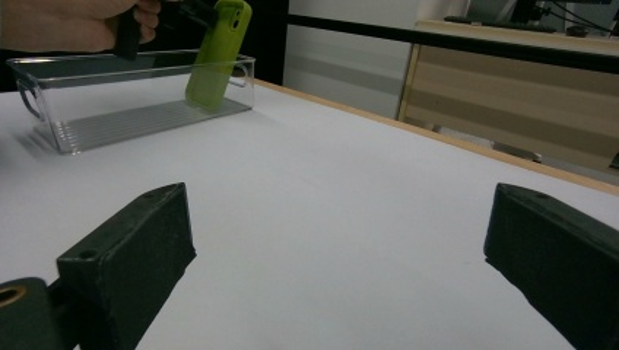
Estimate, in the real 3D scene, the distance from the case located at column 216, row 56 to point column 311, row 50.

138.2 cm

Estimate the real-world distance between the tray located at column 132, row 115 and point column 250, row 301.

26.7 cm

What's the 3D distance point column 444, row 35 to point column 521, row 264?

114.0 cm

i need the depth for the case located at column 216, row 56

44.2 cm

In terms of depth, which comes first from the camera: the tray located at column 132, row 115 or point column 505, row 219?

point column 505, row 219

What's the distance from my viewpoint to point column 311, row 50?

171.8 cm

